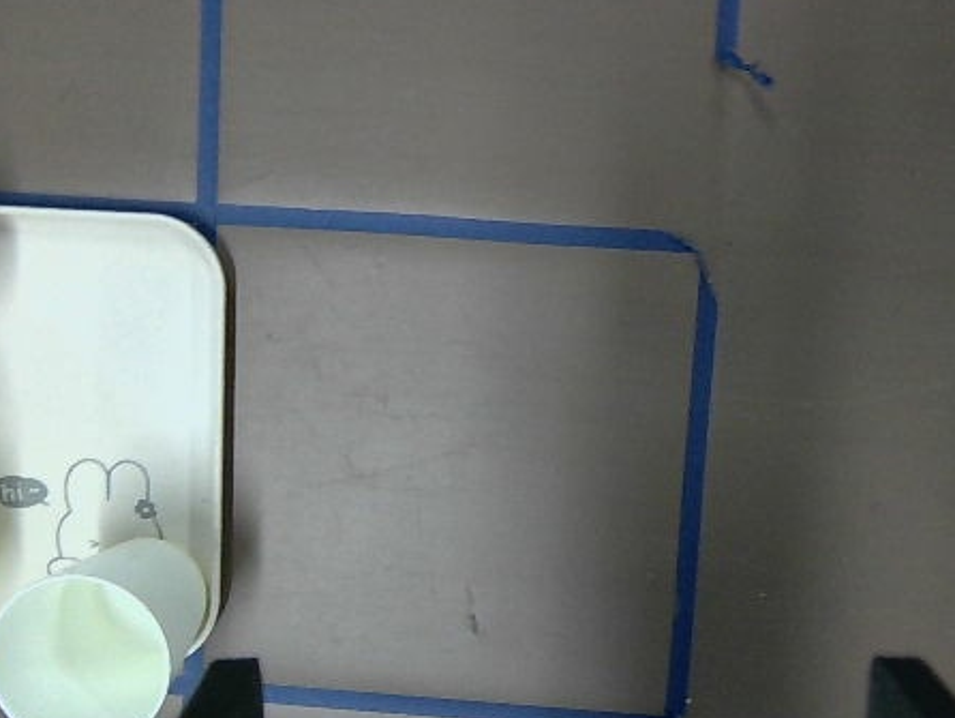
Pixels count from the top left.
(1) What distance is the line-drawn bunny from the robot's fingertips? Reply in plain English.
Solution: Distance is 38.9 cm.
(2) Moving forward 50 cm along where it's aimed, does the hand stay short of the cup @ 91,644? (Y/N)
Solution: N
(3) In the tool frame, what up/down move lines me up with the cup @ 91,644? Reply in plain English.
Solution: It's 13.3 cm down in the gripper's frame.
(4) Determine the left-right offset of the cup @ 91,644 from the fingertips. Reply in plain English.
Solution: Close to 21.1 cm left.
